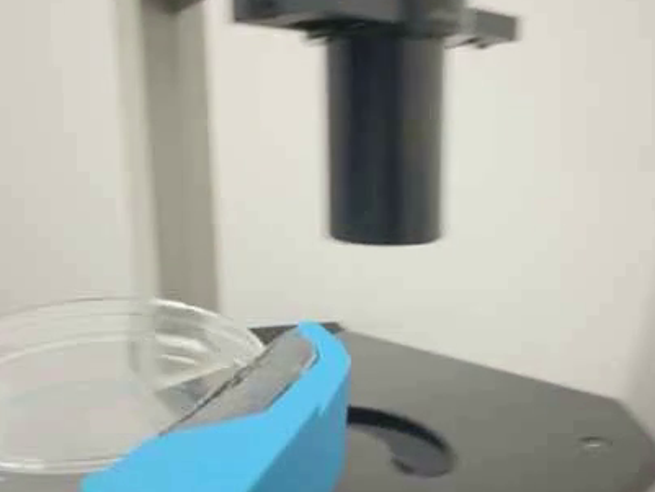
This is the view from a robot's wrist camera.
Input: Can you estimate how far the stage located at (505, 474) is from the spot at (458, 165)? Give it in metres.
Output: Looks like 0.278 m.
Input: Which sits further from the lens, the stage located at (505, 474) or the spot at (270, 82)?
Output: The spot at (270, 82), by depth.
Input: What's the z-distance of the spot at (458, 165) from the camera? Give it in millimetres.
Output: Depth: 482 mm.
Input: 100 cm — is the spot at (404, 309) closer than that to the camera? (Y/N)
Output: Y.
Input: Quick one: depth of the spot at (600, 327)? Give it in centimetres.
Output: I'd estimate 43.5 cm.
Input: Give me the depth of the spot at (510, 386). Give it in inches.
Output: It's about 12.6 in away.
